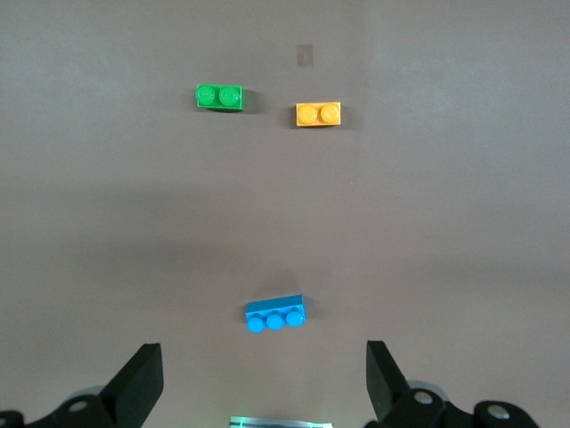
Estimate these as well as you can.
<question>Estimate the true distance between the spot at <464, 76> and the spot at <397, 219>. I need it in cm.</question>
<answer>23.3 cm</answer>
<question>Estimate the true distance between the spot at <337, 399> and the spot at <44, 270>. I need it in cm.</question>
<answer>56.7 cm</answer>
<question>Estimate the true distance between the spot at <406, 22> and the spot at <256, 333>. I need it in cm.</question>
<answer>54.4 cm</answer>
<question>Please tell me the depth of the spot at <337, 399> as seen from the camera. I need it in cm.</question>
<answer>63.6 cm</answer>
